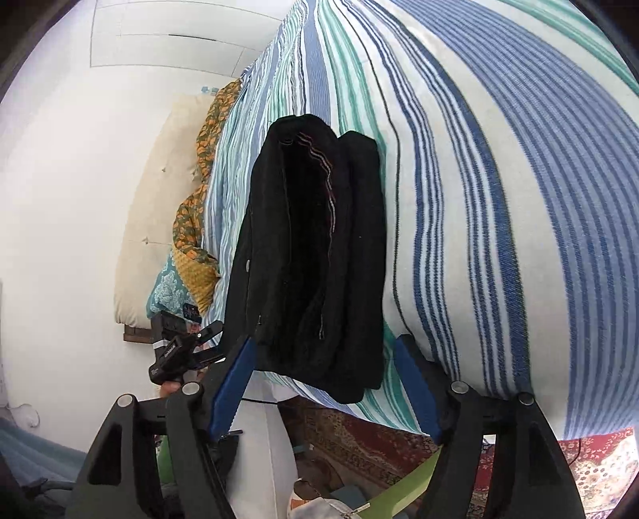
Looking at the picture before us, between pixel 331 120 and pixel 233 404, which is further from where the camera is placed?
pixel 331 120

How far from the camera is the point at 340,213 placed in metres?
0.144

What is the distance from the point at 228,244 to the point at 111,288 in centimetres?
85.9

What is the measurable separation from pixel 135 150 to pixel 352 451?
205.1 centimetres

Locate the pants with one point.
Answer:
(315, 255)

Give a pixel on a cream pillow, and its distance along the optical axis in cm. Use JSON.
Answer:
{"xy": [159, 199], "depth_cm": 106.6}

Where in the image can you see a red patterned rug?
(599, 458)

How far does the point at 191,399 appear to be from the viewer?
0.222 feet

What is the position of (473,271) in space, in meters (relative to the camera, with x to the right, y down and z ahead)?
(0.064, -0.001, 0.092)

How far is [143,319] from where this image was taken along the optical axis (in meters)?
0.980

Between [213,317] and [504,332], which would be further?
[213,317]

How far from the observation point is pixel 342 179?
0.147 m

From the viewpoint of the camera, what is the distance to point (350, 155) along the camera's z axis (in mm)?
157

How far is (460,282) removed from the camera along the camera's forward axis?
97 millimetres

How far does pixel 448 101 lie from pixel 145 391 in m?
1.522

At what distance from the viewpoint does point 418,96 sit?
0.422 ft

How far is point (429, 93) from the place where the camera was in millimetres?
120

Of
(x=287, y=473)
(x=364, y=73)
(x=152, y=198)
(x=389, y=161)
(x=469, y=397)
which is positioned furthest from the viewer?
(x=152, y=198)

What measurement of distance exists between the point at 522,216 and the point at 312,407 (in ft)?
4.082

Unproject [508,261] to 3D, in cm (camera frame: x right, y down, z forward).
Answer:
(7.4, -0.5, 7.8)
